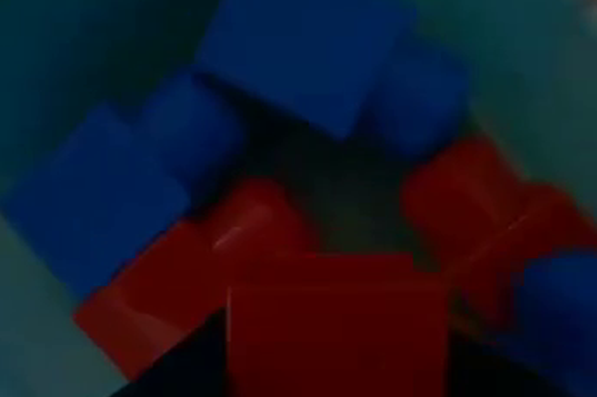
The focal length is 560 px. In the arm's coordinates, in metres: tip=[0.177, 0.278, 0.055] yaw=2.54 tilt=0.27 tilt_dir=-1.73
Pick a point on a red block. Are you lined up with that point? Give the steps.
Red block: at (337, 380)
Where the gripper would land: (330, 340)
Offset right in the image ≈ 0.002 m
Offset up in the image ≈ 0.004 m
Image right, in the arm's axes = (cos(yaw), sin(yaw)) = (cos(2.54), sin(2.54)) = (-0.824, 0.566)
Image up, in the arm's axes = (-sin(yaw), cos(yaw)) = (-0.566, -0.824)
Move = offset right * image right + offset up * image up = 0.002 * (-0.824, 0.566) + 0.004 * (-0.566, -0.824) = (-0.004, -0.002) m
Goal = tip + move = (0.177, 0.278) + (-0.004, -0.002) = (0.173, 0.276) m
Distance to move = sqrt((-0.004)^2 + (-0.002)^2) = 0.004 m
Lined up (within 0.02 m)? 0.004 < 0.02, so yes
